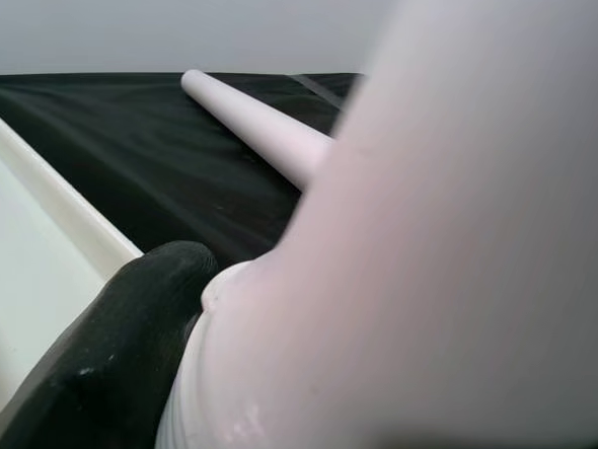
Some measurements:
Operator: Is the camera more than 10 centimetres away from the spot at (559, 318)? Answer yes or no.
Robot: no
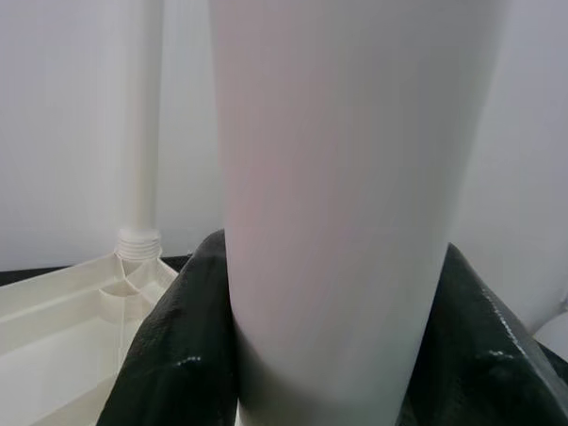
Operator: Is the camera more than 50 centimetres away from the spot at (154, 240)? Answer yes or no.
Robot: no
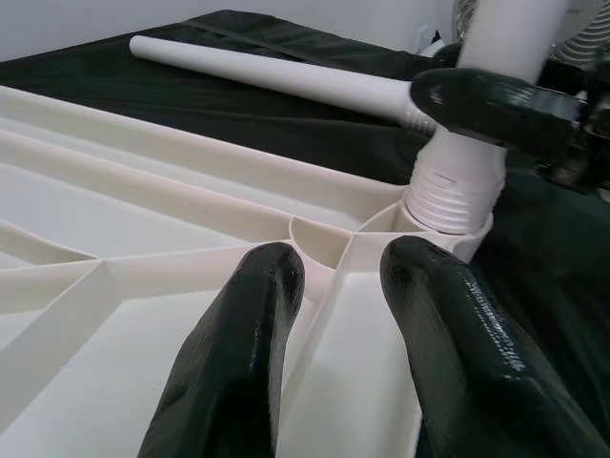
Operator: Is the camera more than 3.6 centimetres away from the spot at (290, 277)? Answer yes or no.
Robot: yes
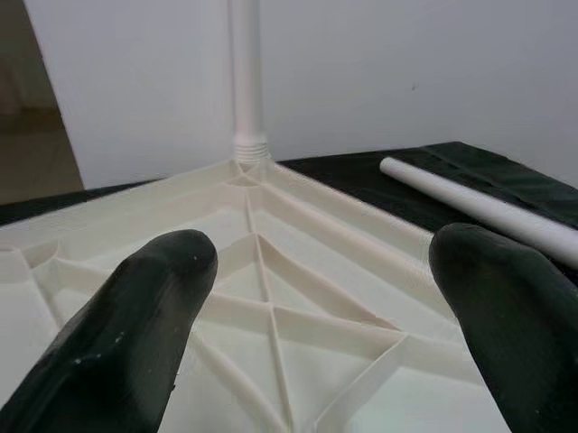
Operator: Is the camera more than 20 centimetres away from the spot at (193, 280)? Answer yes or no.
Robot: no
